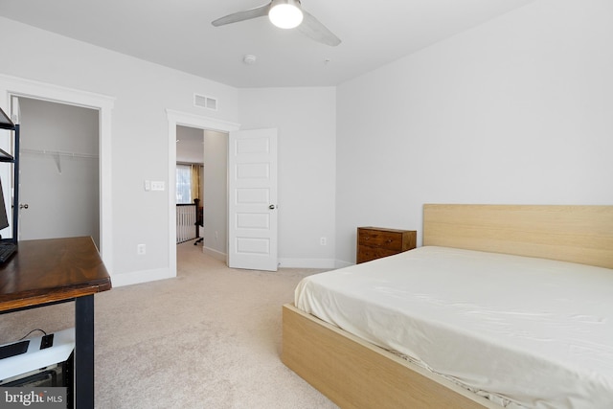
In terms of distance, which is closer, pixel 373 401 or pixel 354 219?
pixel 373 401

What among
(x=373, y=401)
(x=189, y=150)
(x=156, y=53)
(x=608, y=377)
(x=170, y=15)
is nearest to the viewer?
(x=608, y=377)

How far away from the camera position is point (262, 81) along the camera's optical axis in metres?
3.86

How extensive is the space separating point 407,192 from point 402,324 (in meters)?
2.27

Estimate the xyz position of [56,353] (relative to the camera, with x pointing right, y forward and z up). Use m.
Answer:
(-0.81, 0.89, -0.48)

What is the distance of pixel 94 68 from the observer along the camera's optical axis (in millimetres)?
2957

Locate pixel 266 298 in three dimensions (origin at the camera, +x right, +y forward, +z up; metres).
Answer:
(-0.40, 2.76, -0.94)

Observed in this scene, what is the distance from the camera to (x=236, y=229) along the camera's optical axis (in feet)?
13.1

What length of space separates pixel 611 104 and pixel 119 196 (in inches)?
175

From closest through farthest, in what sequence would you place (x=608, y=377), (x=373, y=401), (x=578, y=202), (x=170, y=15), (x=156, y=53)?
1. (x=608, y=377)
2. (x=373, y=401)
3. (x=578, y=202)
4. (x=170, y=15)
5. (x=156, y=53)

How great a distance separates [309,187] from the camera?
4055mm

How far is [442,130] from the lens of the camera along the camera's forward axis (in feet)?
9.31

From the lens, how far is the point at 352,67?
135 inches

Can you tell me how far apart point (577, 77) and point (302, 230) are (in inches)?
125

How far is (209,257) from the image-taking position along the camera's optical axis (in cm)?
473

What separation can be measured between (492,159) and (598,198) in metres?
0.75

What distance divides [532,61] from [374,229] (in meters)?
1.99

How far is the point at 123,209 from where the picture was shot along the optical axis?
314cm

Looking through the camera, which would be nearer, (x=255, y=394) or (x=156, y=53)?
(x=255, y=394)

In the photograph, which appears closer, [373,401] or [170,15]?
[373,401]

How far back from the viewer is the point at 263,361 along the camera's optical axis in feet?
5.48

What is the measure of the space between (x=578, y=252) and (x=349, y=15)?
263 cm

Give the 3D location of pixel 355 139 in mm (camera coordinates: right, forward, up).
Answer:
(666, 3725, 880)
